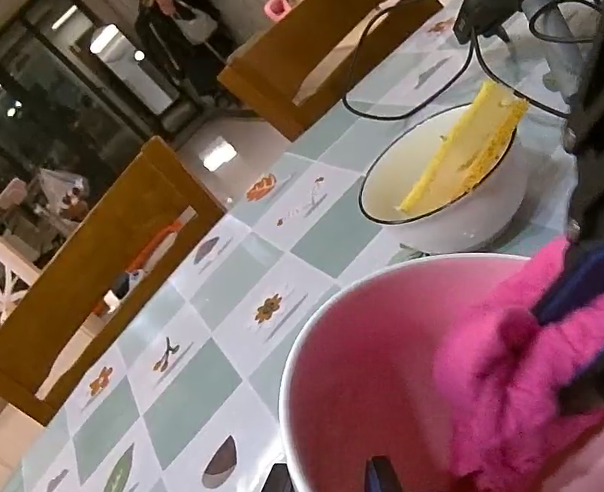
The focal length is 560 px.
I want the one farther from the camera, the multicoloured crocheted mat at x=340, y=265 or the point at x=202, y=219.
Can't see any multicoloured crocheted mat.
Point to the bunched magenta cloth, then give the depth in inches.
x=530, y=374, 6.4 inches
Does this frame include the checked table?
Yes.
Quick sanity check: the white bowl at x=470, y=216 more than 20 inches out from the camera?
No.
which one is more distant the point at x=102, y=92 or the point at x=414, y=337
point at x=102, y=92
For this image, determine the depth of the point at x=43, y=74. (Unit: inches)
176.4
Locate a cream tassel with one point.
No cream tassel in view.
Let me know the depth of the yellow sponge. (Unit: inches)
11.6
